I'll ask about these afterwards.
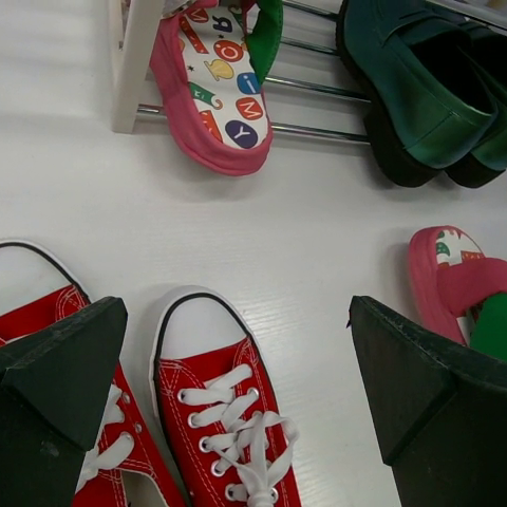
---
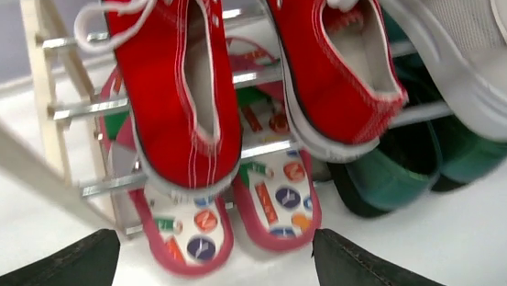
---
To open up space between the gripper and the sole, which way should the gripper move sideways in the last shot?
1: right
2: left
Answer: 2
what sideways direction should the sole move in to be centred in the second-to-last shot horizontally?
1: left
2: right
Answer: 1
